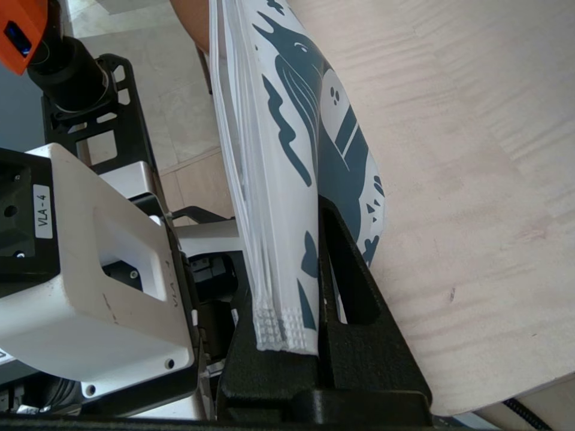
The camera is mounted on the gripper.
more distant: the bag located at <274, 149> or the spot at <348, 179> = spot at <348, 179>
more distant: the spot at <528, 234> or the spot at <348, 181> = spot at <528, 234>
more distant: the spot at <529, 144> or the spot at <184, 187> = spot at <184, 187>
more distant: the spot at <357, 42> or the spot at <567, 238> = spot at <357, 42>
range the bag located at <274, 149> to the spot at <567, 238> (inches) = 10.7
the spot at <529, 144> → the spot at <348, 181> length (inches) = 8.9
